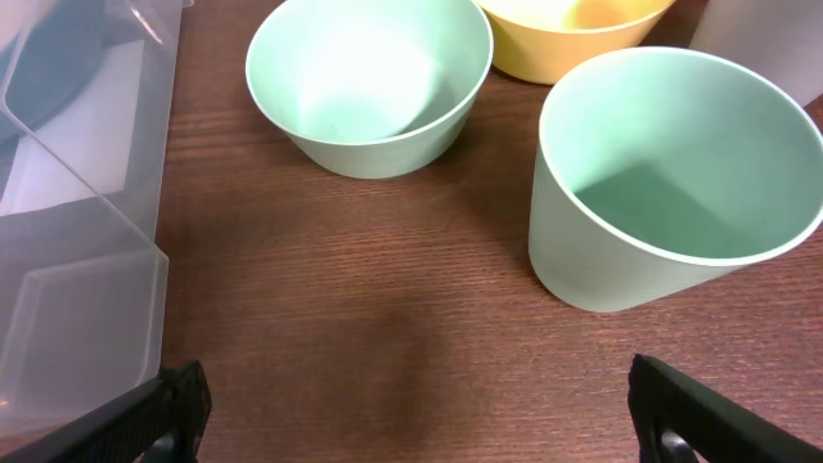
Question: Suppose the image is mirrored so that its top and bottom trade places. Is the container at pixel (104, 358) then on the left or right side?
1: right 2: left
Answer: 2

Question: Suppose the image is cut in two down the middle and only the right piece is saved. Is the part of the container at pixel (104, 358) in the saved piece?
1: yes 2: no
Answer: 2

